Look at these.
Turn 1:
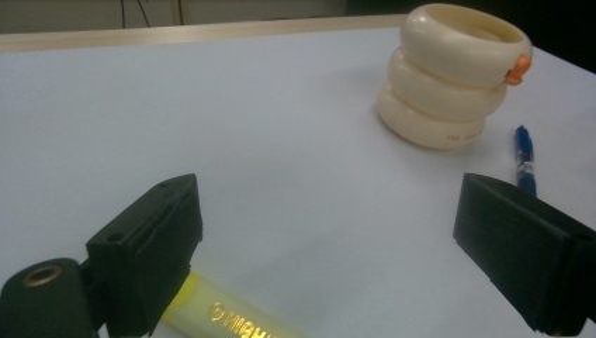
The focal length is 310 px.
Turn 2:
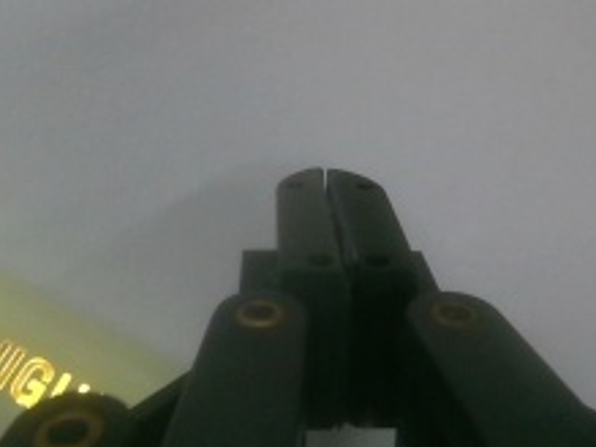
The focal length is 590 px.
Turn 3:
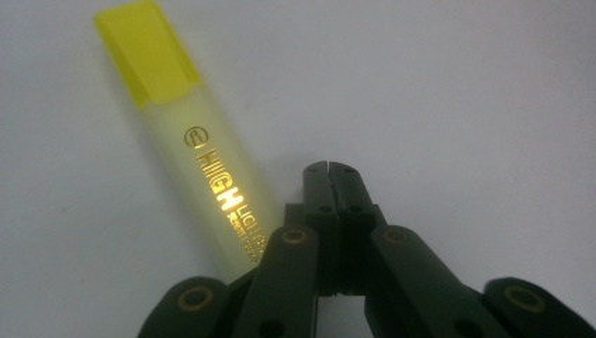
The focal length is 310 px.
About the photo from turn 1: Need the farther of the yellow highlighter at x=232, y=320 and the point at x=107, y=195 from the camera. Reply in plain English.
The point at x=107, y=195 is further.
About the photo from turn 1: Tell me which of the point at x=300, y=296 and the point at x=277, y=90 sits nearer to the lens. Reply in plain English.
The point at x=300, y=296 is nearer the lens.
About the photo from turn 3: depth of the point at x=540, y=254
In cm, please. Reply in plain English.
The camera is 12.7 centimeters from the point at x=540, y=254.
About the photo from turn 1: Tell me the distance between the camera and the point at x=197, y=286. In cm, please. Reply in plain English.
The point at x=197, y=286 sits about 15.4 centimeters away.
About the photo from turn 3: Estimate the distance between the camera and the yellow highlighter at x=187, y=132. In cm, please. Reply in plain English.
It's about 11.1 centimeters away.
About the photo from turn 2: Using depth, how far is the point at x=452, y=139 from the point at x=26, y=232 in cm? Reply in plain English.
9.2 centimeters
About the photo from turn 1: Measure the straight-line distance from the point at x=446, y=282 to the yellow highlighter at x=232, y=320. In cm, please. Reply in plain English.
That's roughly 12.9 centimeters.
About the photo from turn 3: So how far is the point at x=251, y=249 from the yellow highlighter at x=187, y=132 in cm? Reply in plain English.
Roughly 4.8 centimeters in a straight line.
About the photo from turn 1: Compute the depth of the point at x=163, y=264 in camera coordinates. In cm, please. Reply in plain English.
It's roughly 7.1 centimeters from the lens.
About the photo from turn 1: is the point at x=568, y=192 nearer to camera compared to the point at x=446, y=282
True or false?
False.
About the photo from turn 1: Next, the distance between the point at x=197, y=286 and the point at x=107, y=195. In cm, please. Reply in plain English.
That's roughly 9.2 centimeters.
